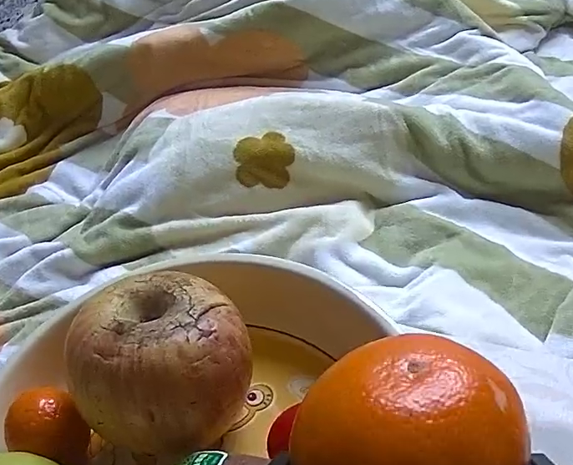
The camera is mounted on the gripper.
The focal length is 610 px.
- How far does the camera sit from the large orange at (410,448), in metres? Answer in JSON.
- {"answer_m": 0.113}
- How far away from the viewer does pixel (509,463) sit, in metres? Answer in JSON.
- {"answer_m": 0.113}
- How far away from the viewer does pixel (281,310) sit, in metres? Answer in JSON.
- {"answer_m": 0.260}
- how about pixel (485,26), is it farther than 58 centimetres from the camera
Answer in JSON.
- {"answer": true}
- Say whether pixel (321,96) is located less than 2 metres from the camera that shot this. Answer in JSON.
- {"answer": true}
